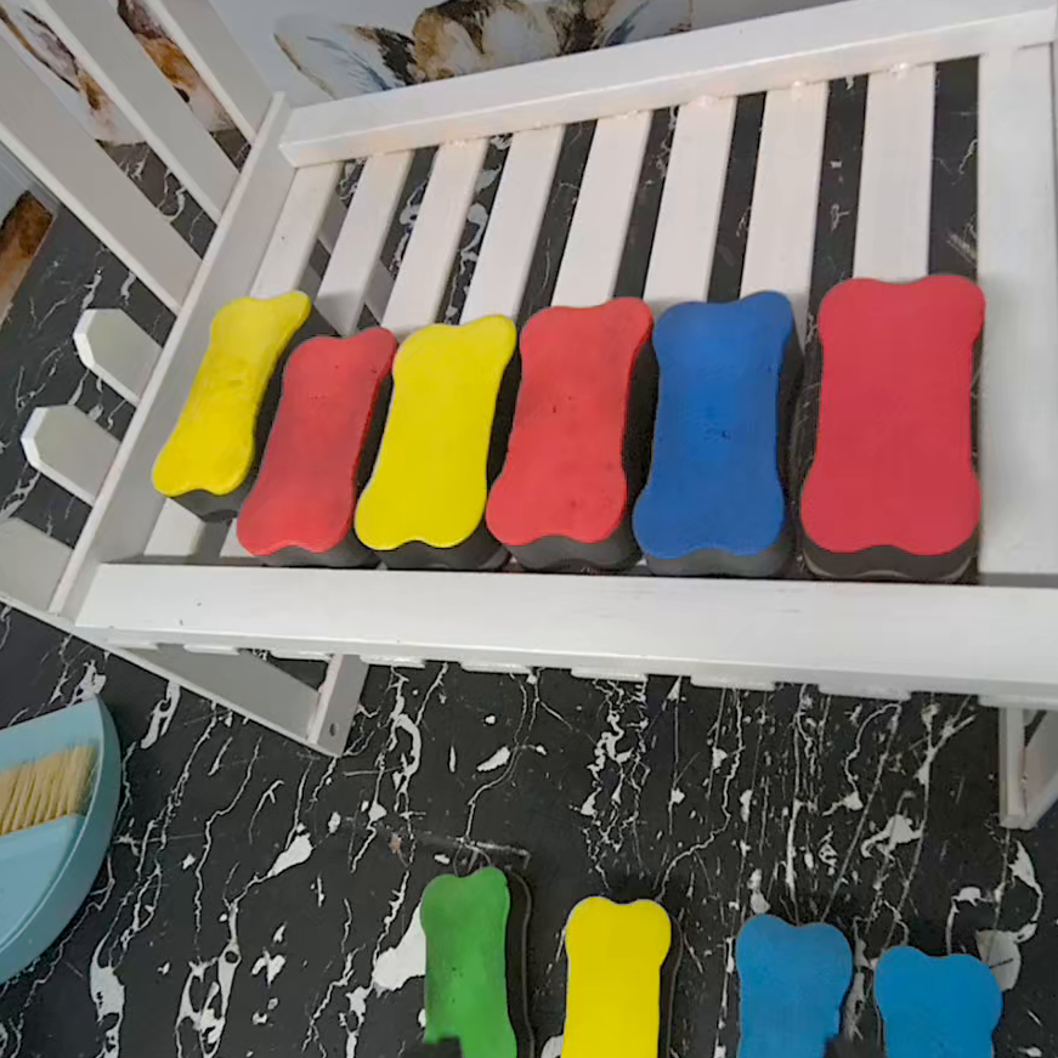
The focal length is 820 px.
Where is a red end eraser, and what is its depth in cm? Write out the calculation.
Pixel: (569, 481)
Edges: (557, 566), (579, 308)
Apparent size = √((579 − 557)² + (566 − 308)²) = 259 px
Real size ≈ 6.9 cm
Distance from the camera = focal length × real size / apparent size = 820 × 6.9 / 259 = 21.8 cm
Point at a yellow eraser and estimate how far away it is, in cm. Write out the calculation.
Pixel: (617, 937)
Edges: (566, 1019), (660, 1026)
Apparent size = √((660 − 566)² + (1026 − 1019)²) = 94 px
Real size ≈ 3.3 cm
Distance from the camera = focal length × real size / apparent size = 820 × 3.3 / 94 = 28.8 cm
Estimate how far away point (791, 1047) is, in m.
0.26
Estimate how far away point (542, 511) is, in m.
0.20
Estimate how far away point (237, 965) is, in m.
0.35
